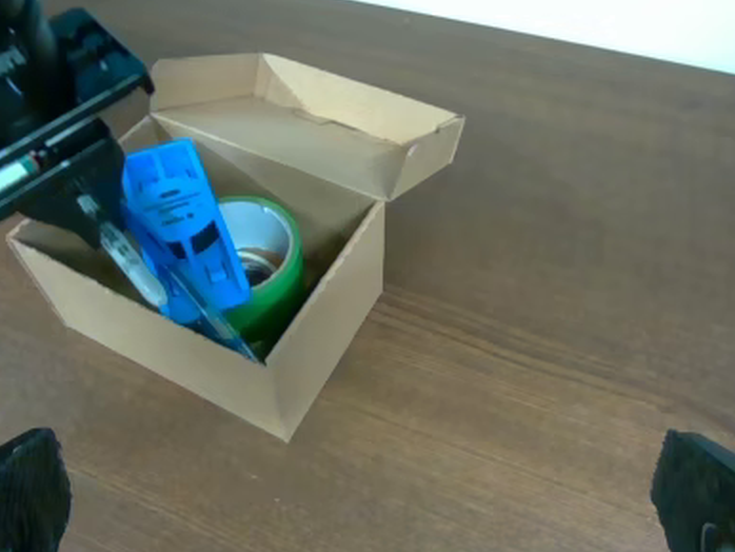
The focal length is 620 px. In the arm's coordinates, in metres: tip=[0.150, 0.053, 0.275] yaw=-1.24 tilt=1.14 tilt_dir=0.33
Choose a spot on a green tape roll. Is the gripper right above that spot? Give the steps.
Green tape roll: pixel (263, 229)
Where the gripper would land: below the image
Gap right in the image ≈ -0.074 m
Gap up in the image ≈ 0.247 m
Image right, in the arm's axes = (cos(yaw), sin(yaw)) = (cos(-1.24), sin(-1.24)) = (0.325, -0.946)
Image up, in the arm's axes = (-sin(yaw), cos(yaw)) = (0.946, 0.325)
Move = gap right · image right + gap up · image up = -0.074 · (0.325, -0.946) + 0.247 · (0.946, 0.325) = (0.210, 0.150) m
New position = tip + move = (0.150, 0.053) + (0.210, 0.150) = (0.360, 0.203) m
Length of the move = √(0.210² + 0.150²) = 0.258 m
Lined up (within 0.02 m)? 0.258 ≥ 0.02, so no
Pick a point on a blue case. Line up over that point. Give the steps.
Blue case: pixel (174, 223)
Where the gripper would land: below the image
Gap right in the image ≈ -0.119 m
Gap up in the image ≈ 0.215 m
Image right, in the arm's axes = (cos(yaw), sin(yaw)) = (cos(-1.24), sin(-1.24)) = (0.325, -0.946)
Image up, in the arm's axes = (-sin(yaw), cos(yaw)) = (0.946, 0.325)
Move = gap right · image right + gap up · image up = -0.119 · (0.325, -0.946) + 0.215 · (0.946, 0.325) = (0.165, 0.182) m
New position = tip + move = (0.150, 0.053) + (0.165, 0.182) = (0.315, 0.235) m
Length of the move = √(0.165² + 0.182²) = 0.246 m
Lined up before moving (within 0.02 m)? 0.246 ≥ 0.02, so no
